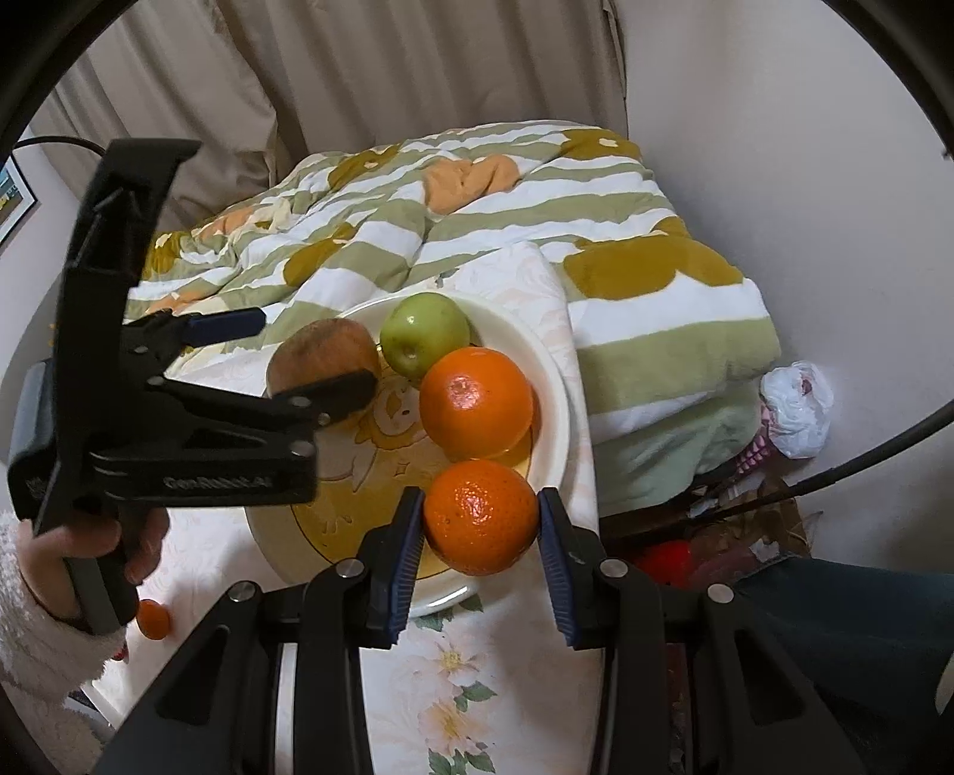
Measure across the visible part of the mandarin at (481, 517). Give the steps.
True size: about 3.7 cm
Opposite edges: (481, 459), (481, 576)
Size in pixels = 576 - 459 = 117 px
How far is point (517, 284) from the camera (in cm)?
25.7
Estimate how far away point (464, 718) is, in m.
0.140
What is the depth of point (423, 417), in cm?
18.9
